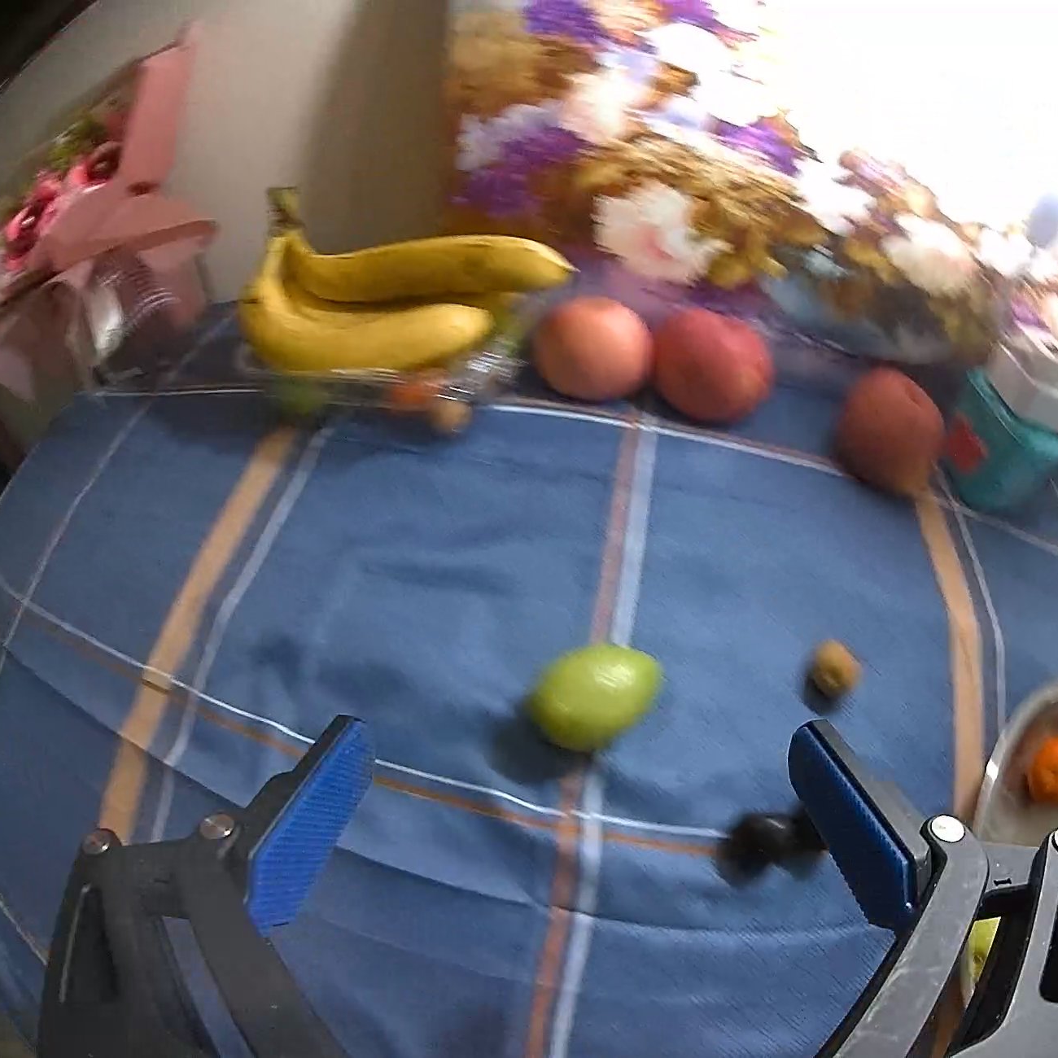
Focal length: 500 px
Question: Is the green fruit at 593,692 broader than 100 millimetres? Yes or no?
Answer: No

Question: Judging by the image, which way, down or up, should the green fruit at 593,692 go to reach the blue checked cloth at 512,898?
Answer: down

